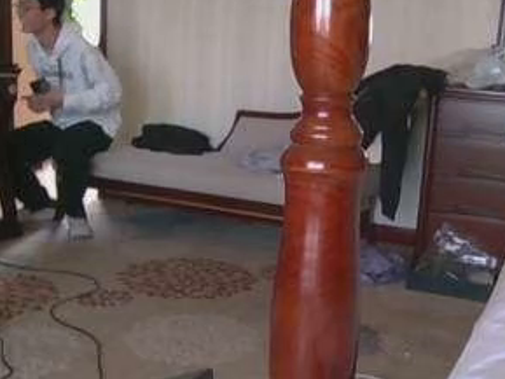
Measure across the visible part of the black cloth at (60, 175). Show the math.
True span ≈ 42.4 cm
Edge pixels: (60, 128), (60, 210)
Span in the image = 210 − 128 = 82 px
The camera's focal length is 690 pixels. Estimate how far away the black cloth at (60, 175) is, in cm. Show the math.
Distance from the camera = focal length × true span ÷ span in the image = 690 × 42.4 ÷ 82 = 356.8 cm
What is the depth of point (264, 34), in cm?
395.2
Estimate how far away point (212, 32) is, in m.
4.060
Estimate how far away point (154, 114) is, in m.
4.290
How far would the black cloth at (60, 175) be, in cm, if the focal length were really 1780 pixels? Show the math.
Distance from the camera = focal length × true span ÷ span in the image = 1780 × 42.4 ÷ 82 = 920.4 cm
